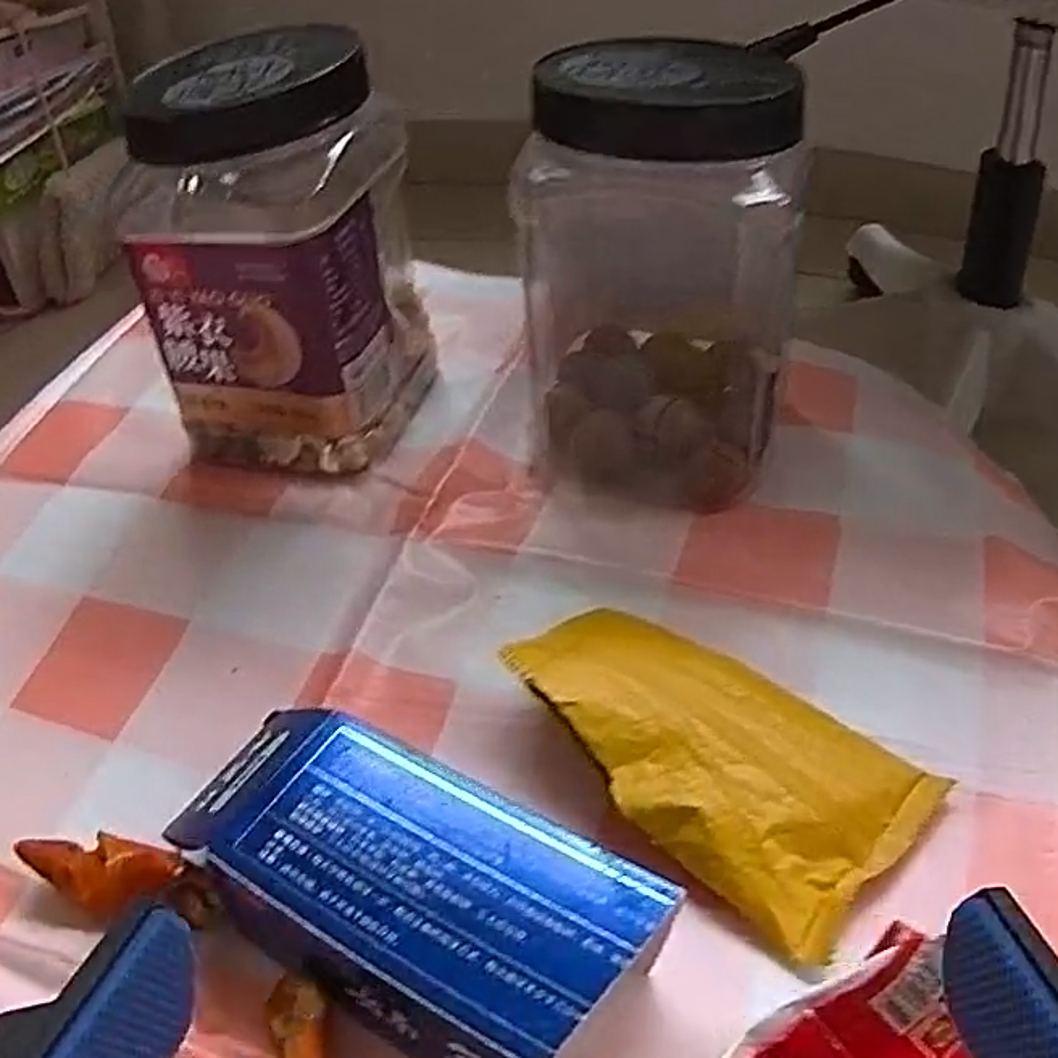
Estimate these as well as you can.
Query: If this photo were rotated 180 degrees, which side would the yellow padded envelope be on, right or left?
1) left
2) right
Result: 1) left
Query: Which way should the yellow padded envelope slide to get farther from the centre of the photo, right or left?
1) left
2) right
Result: 2) right
